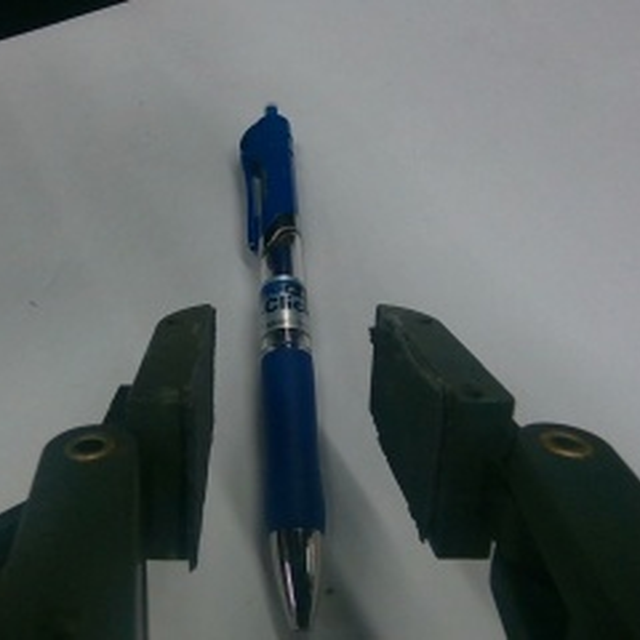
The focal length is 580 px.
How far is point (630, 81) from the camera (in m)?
0.190
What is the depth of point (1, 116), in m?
0.201
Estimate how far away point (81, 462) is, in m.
0.066
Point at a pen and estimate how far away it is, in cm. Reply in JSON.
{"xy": [294, 492], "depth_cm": 10.8}
